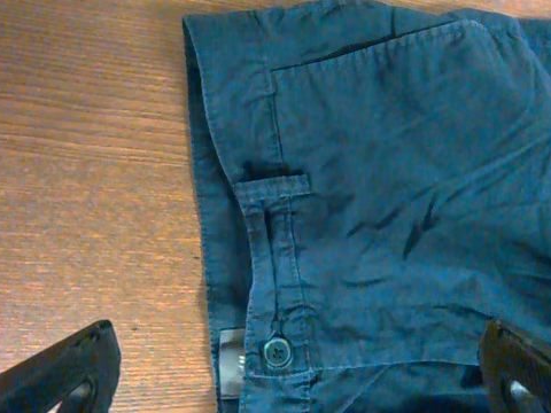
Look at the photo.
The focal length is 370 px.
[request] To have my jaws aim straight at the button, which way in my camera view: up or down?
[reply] down
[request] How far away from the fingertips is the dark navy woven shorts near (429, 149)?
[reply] 182 mm
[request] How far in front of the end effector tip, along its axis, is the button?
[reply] 81 mm
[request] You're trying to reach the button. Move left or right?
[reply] left
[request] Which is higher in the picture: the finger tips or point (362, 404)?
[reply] the finger tips
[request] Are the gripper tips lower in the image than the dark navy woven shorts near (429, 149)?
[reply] yes
